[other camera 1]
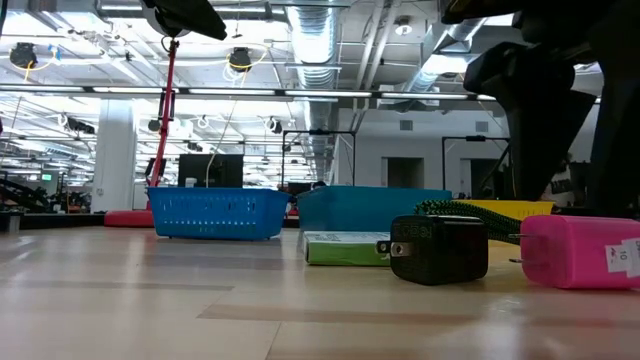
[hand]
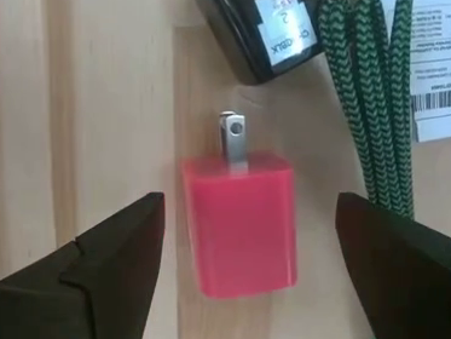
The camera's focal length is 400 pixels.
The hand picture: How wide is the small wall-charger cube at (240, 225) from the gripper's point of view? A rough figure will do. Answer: 3 cm
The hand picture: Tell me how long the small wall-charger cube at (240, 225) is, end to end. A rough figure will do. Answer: 6 cm
